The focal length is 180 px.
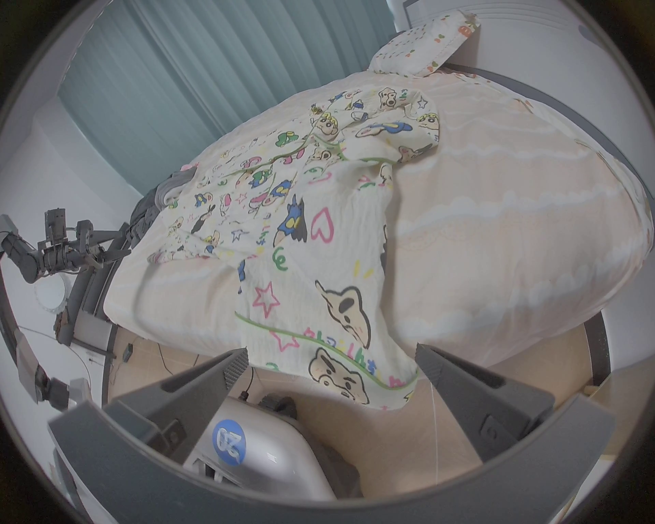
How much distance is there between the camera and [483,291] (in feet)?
0.28

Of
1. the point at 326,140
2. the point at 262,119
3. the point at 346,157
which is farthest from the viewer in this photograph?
the point at 262,119

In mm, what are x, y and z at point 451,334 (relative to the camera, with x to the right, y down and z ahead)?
(75, 43, 89)

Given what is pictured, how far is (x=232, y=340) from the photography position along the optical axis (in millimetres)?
159

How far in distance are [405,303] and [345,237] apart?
0.187 feet

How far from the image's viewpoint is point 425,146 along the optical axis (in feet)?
0.51

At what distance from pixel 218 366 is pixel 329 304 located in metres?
0.07

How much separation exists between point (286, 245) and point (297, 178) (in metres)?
0.12

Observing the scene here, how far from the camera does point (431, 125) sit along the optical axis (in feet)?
0.54

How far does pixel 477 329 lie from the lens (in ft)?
0.27

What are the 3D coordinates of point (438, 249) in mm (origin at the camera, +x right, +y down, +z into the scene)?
(77, -9, 109)

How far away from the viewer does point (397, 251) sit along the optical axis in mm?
120

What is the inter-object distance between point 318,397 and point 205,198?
1.962 feet

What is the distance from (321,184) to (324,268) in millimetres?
67

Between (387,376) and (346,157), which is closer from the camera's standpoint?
(387,376)

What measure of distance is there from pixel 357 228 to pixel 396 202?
0.177ft

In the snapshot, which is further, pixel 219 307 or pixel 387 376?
pixel 219 307

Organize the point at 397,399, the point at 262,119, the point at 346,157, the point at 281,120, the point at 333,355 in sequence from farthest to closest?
the point at 262,119, the point at 281,120, the point at 346,157, the point at 333,355, the point at 397,399

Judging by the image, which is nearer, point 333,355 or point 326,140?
point 333,355

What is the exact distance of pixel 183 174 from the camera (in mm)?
546

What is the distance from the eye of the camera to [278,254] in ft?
0.48

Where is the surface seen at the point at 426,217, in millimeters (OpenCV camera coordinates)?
(77, -36, 124)

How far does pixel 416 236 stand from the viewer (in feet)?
0.39
